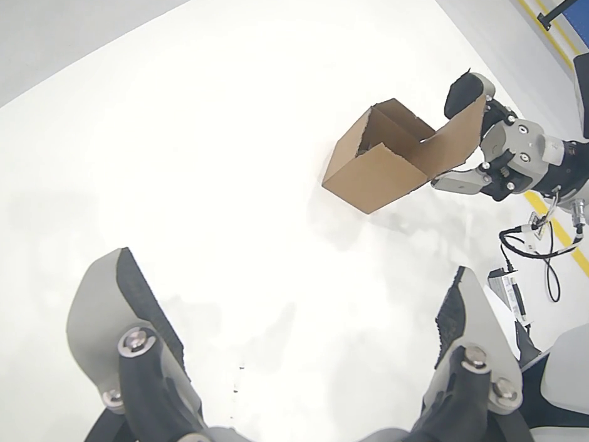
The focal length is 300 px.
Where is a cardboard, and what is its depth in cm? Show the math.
Location: (380, 161)
Edge pixels: (382, 102), (426, 183)
Span in pixels = √((426 - 382)² + (183 - 102)²) = 92 px
Actual span ≈ 10.7 cm
Distance = focal length · actual span / span in pixels = 300 · 10.7 / 92 = 34.9 cm
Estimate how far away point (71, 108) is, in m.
0.28
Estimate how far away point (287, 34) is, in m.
0.42
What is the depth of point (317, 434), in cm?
32.6
